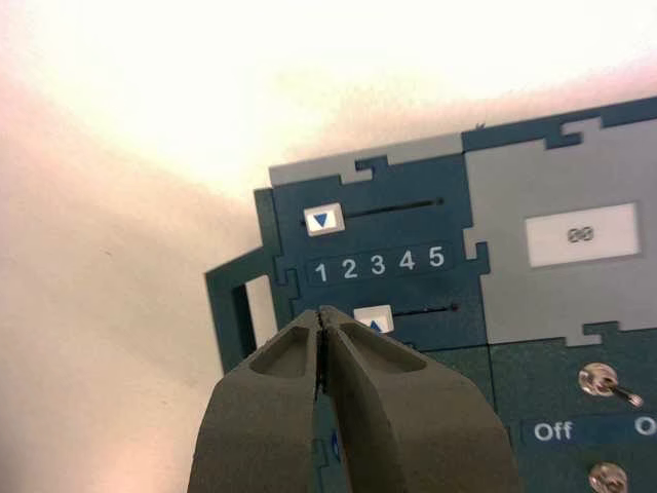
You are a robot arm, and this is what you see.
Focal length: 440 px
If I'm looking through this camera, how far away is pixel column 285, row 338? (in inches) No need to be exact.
4 in
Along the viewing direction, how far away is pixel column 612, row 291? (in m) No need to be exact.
0.22 m
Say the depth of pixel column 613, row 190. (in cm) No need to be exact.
22 cm
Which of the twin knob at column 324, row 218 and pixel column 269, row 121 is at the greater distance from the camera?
Pixel column 269, row 121
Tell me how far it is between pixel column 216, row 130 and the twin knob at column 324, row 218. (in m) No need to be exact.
0.15 m
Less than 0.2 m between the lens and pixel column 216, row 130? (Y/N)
N
